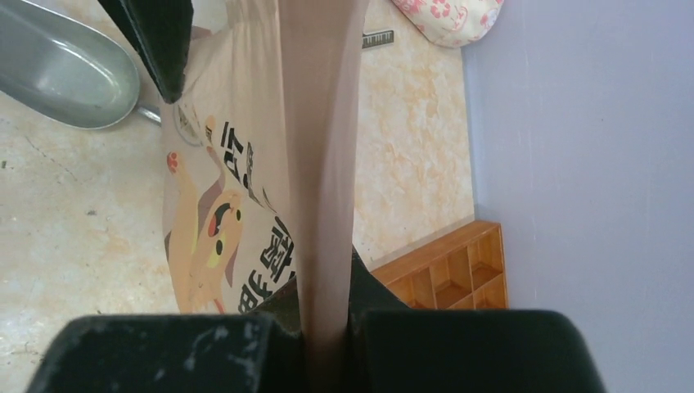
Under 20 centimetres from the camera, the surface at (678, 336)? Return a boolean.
false
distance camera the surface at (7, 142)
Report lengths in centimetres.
Approximately 28.9 centimetres.
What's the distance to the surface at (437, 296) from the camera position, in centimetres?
Roughly 57.3 centimetres.
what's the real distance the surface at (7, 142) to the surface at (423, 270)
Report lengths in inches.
It comes to 19.0 inches.
